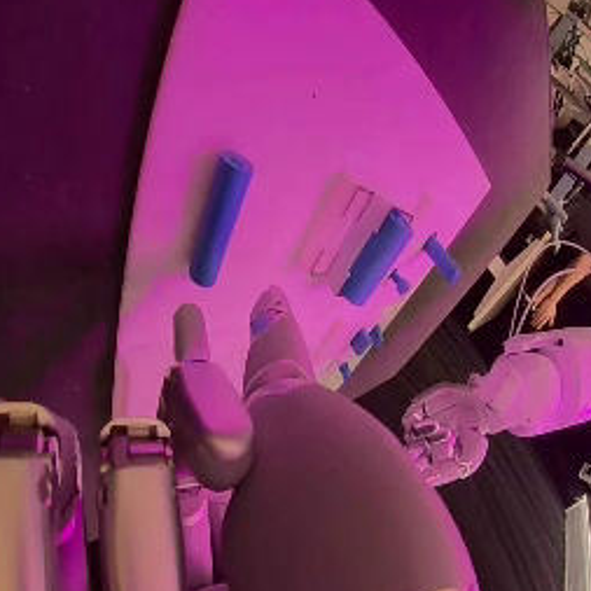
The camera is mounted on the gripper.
- Tell me the distance from the camera to the point at 234,339. (Unit: m)
- 0.220 m
- camera to the slim bar at pixel 223,218 distance pls
(Unit: m)
- 0.129 m
- depth of the point at 367,169 relative to the point at 68,251, how much more
(Unit: m)
- 0.090 m
- Out of the point at 213,253 and the point at 87,423, which one is the farther away?
- the point at 87,423
